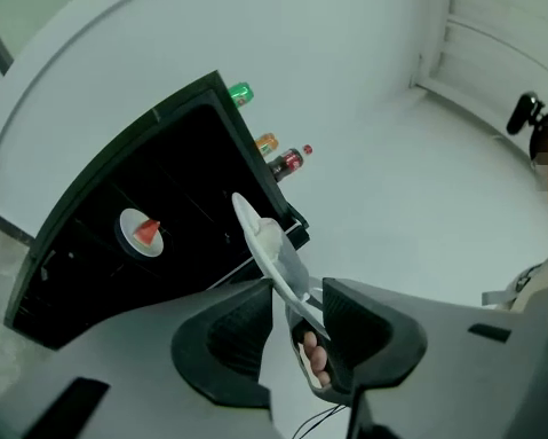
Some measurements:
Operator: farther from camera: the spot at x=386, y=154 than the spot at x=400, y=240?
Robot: yes
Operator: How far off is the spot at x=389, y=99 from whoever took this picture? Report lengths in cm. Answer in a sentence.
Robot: The depth of the spot at x=389, y=99 is 95.8 cm.
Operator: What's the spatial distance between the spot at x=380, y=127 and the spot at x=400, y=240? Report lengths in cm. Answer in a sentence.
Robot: The estimated distance from the spot at x=400, y=240 to the spot at x=380, y=127 is 77.2 cm.
